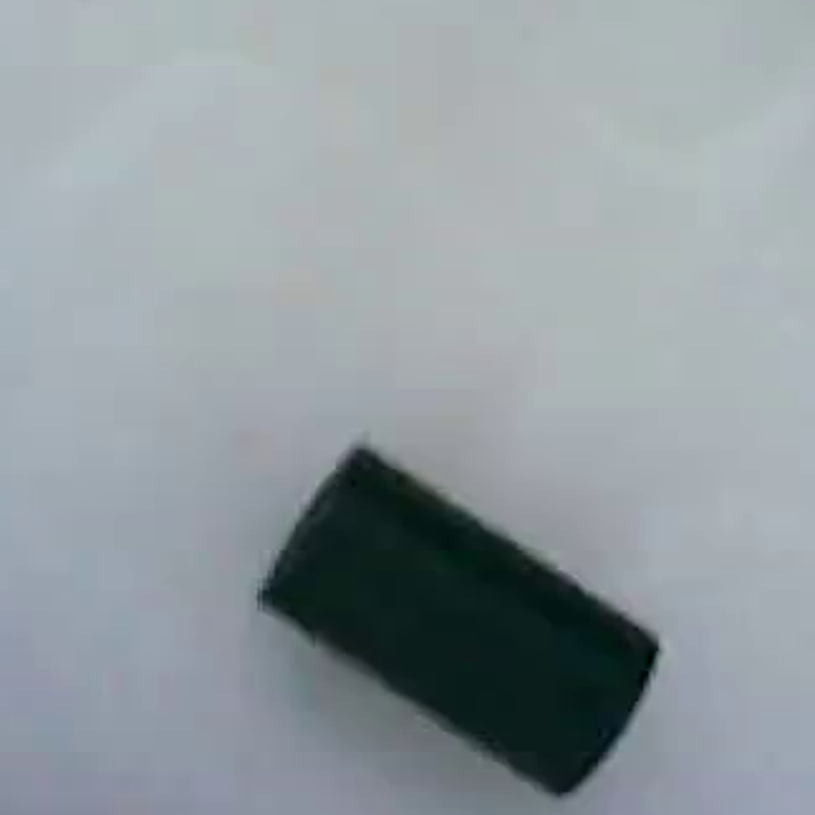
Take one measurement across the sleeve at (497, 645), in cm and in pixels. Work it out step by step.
Actual size ≈ 7.7 cm
Opposite edges: (301, 518), (627, 730)
Apparent size = √((627 - 301)² + (730 - 518)²) = 389 px
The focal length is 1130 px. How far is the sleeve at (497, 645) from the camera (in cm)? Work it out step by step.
Depth = focal length × actual size / apparent size = 1130 × 7.7 / 389 = 22.4 cm
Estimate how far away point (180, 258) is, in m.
0.253
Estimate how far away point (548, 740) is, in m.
0.226
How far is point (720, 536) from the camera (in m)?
0.266
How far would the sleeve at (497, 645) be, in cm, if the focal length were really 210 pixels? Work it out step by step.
Depth = focal length × actual size / apparent size = 210 × 7.7 / 389 = 4.2 cm
